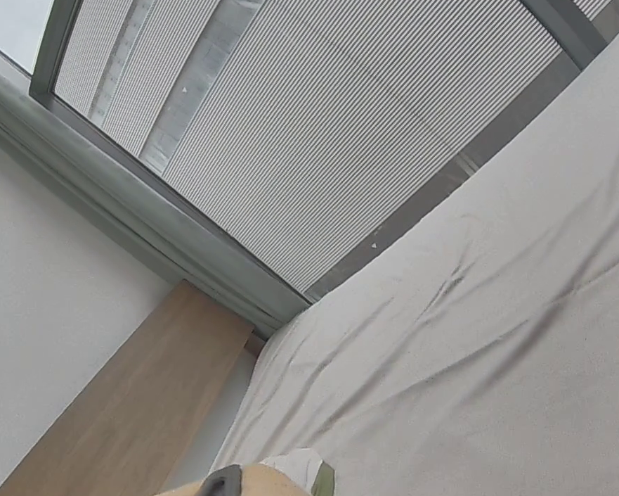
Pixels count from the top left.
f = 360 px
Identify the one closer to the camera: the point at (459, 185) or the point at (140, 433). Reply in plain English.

In the depth comparison of the point at (459, 185) and the point at (140, 433), the closer one is the point at (140, 433).

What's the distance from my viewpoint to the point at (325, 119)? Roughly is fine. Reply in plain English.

The distance from the camera to the point at (325, 119) is 125 centimetres.

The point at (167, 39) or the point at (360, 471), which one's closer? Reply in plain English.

Measured from the camera, the closer of the point at (360, 471) and the point at (167, 39) is the point at (360, 471).

